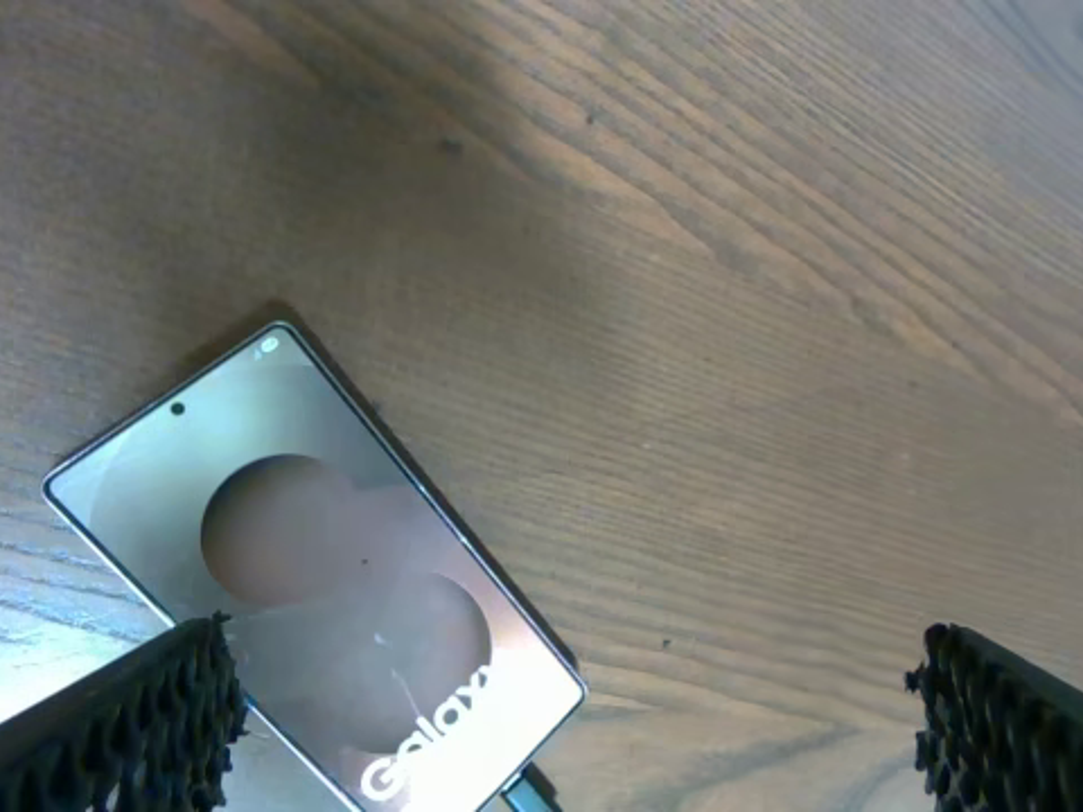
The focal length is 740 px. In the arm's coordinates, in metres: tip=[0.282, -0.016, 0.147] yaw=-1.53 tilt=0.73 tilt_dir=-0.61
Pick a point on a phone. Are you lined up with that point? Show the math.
Phone: pixel (253, 504)
Spot straight below the gripper: (355, 556)
Gap right in the image ≈ -0.030 m
Gap up in the image ≈ 0.016 m
Image right, in the arm's axes = (cos(yaw), sin(yaw)) = (cos(-1.53), sin(-1.53)) = (0.041, -0.999)
Image up, in the arm's axes = (-sin(yaw), cos(yaw)) = (0.999, 0.041)
Move = gap right * image right + gap up * image up = -0.030 * (0.041, -0.999) + 0.016 * (0.999, 0.041) = (0.015, 0.031) m
New position = tip + move = (0.282, -0.016) + (0.015, 0.031) = (0.297, 0.015) m
Length of the move = sqrt(0.015^2 + 0.031^2) = 0.034 m
Lined up (within 0.02 m)? 0.034 >= 0.02, so no
